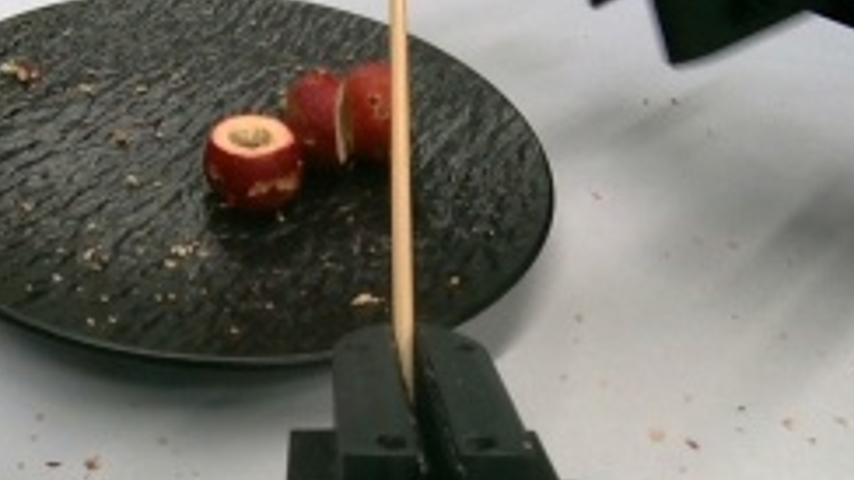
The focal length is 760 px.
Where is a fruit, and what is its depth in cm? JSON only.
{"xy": [250, 159], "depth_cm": 22.2}
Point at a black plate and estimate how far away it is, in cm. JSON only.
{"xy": [43, 197], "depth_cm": 22.4}
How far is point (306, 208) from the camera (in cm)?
24.1
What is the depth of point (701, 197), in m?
0.29
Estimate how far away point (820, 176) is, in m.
0.31
